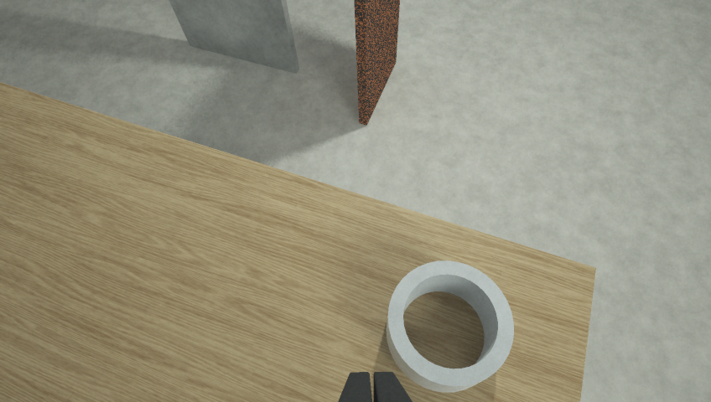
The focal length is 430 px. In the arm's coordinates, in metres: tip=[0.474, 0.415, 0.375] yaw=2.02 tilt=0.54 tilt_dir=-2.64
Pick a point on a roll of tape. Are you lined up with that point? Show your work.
Roll of tape: pixel (481, 303)
Where the gripper would land: below the image
Error right in the image ≈ 0.100 m
Error up in the image ≈ 0.094 m
Image right, in the arm's axes = (cos(yaw), sin(yaw)) = (cos(2.02), sin(2.02)) = (-0.434, 0.901)
Image up, in the arm's axes = (-sin(yaw), cos(yaw)) = (-0.901, -0.434)
Move = error right * image right + error up * image up = 0.100 * (-0.434, 0.901) + 0.094 * (-0.901, -0.434) = (-0.128, 0.049) m
New position = tip + move = (0.474, 0.415) + (-0.128, 0.049) = (0.346, 0.464) m
Distance to move = sqrt((-0.128)^2 + 0.049^2) = 0.137 m
Lined up (within 0.02 m)? 0.137 >= 0.02, so no
